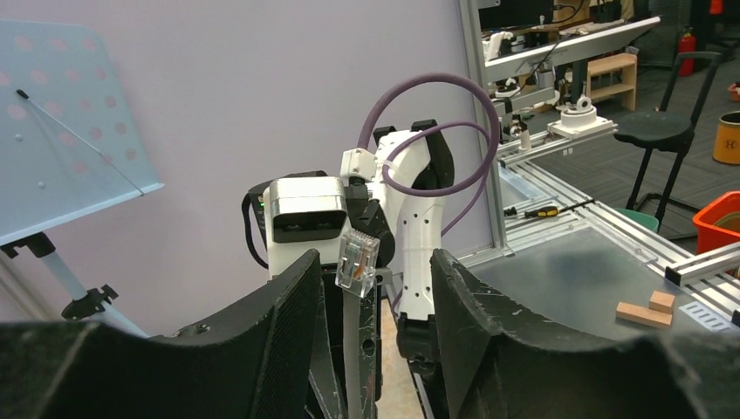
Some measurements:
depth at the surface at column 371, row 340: 22.5 cm
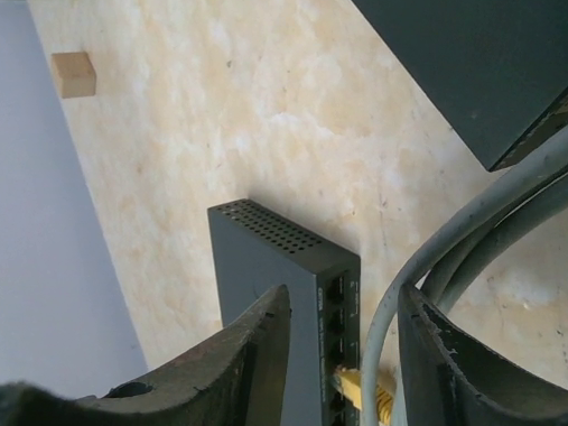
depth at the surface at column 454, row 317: 17.0 cm
